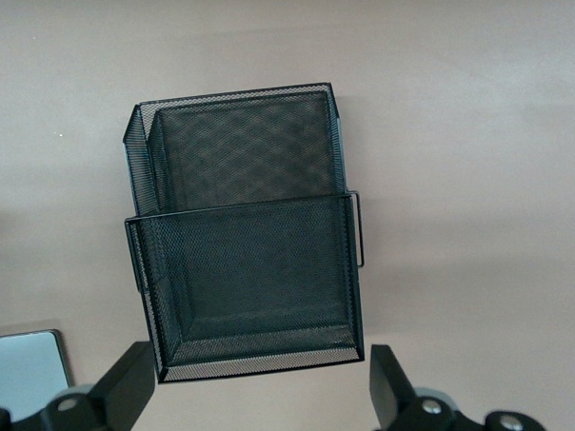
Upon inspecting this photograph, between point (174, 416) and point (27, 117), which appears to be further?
point (174, 416)

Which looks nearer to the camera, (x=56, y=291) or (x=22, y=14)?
(x=22, y=14)

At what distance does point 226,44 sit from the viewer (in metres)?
0.514

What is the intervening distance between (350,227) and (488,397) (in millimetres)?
433

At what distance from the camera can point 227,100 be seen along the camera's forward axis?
1.719 ft

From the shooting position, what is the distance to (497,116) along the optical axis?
533mm

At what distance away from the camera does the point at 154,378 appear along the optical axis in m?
0.154

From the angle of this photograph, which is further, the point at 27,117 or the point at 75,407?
the point at 27,117

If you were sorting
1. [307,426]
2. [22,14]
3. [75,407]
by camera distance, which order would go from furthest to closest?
[307,426] > [22,14] > [75,407]

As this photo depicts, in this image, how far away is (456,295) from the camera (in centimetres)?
57.6

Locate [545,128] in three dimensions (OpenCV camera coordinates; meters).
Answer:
(0.381, -0.128, 0.537)

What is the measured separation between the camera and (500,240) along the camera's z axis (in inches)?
22.15

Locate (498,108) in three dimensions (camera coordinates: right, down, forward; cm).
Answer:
(30.7, -15.5, 53.2)

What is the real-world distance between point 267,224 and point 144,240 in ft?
0.604

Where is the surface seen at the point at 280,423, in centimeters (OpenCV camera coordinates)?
(-1.2, 34.9, 61.0)

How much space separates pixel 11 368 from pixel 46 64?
474 millimetres

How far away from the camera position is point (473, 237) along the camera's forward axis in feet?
1.842

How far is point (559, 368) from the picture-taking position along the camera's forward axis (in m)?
0.598

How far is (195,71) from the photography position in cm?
52.0

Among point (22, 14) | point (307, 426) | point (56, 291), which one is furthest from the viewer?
point (307, 426)

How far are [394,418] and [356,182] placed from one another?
1.489 ft

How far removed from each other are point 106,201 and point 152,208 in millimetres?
126

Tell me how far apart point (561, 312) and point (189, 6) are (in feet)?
2.396
